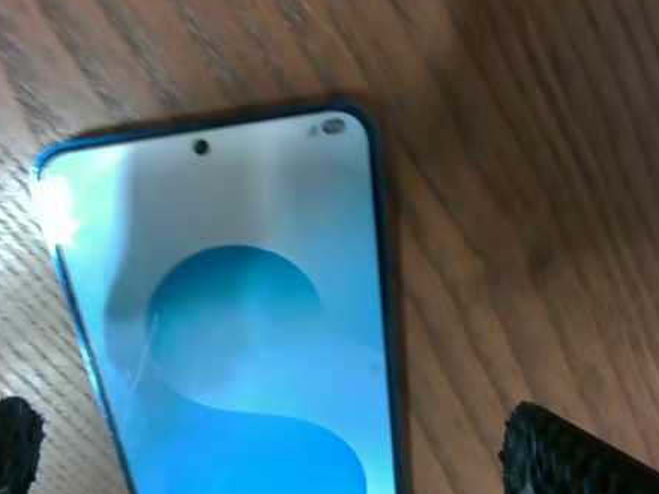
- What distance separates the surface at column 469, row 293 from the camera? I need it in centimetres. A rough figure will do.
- Roughly 14 centimetres
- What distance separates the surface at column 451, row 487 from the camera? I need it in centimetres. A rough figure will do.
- Roughly 16 centimetres
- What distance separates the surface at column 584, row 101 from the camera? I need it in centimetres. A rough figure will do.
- Roughly 12 centimetres
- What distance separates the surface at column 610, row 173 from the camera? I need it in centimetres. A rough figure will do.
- Roughly 13 centimetres
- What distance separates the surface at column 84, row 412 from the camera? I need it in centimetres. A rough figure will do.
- Roughly 13 centimetres
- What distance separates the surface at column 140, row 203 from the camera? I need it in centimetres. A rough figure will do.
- Roughly 11 centimetres
